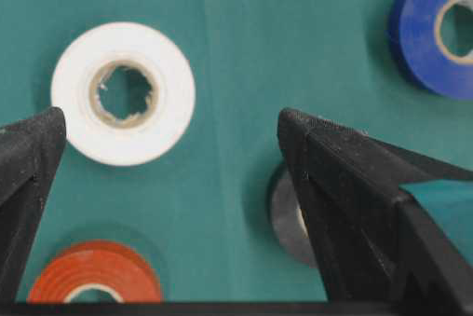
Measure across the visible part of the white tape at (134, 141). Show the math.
Physical size ≈ 7.7 cm
Edges: (96, 27), (153, 159)
Apparent size = √((153 - 96)² + (159 - 27)²) = 144 px
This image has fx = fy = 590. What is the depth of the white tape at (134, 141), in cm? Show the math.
Depth = focal length × physical size / apparent size = 590 × 7.7 / 144 = 31.5 cm
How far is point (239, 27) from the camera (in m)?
0.33
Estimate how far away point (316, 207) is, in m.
0.14
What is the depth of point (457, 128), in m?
0.34
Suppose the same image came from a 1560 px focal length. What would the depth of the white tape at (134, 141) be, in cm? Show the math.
Depth = focal length × physical size / apparent size = 1560 × 7.7 / 144 = 83.4 cm
